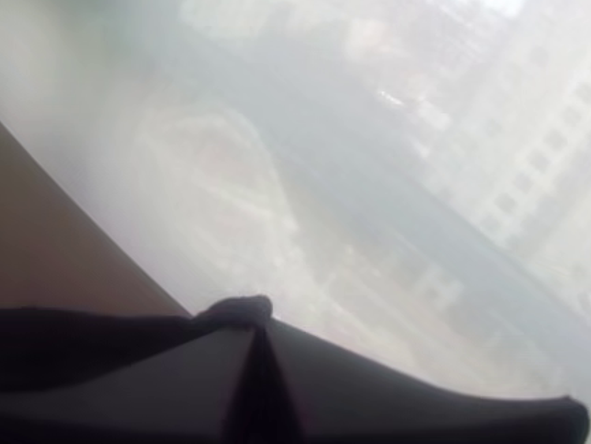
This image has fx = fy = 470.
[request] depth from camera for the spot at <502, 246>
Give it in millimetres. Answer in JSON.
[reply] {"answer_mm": 600}
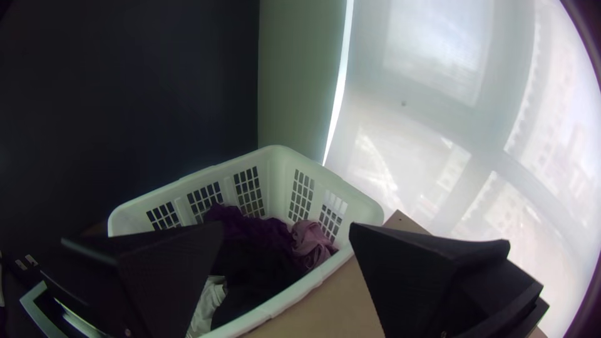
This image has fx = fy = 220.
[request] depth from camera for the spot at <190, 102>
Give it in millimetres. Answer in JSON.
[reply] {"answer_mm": 950}
